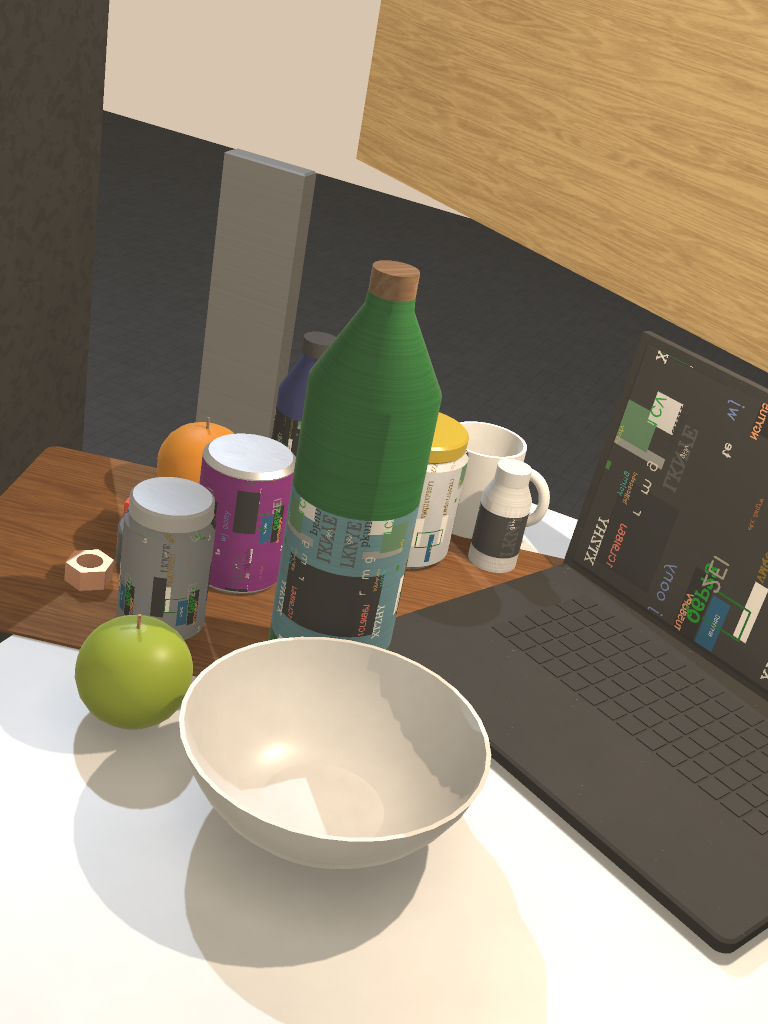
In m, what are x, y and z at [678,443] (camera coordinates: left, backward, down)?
(-0.236, -0.994, -0.055)

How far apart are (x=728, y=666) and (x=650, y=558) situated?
0.356ft

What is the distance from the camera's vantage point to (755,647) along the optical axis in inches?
37.84

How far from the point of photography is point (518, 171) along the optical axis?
530.9 cm

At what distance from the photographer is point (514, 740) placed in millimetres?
863

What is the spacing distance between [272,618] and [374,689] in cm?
9.5

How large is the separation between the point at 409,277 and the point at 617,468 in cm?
35.3

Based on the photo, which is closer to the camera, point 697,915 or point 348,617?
point 697,915

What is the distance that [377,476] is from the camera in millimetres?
789

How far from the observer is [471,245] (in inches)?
205.43

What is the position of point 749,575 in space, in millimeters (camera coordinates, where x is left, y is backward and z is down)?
(-283, -958, 49)

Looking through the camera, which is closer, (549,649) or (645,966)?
(645,966)

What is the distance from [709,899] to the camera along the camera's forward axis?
758 mm

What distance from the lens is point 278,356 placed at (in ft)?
8.265

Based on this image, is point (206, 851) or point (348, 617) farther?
point (348, 617)

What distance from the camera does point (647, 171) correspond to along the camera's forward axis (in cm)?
473.8

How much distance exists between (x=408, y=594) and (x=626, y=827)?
297 millimetres

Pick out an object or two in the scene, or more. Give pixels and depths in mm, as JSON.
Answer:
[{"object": "bottle", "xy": [502, 518], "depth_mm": 1059}, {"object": "jar", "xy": [167, 553], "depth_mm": 865}]
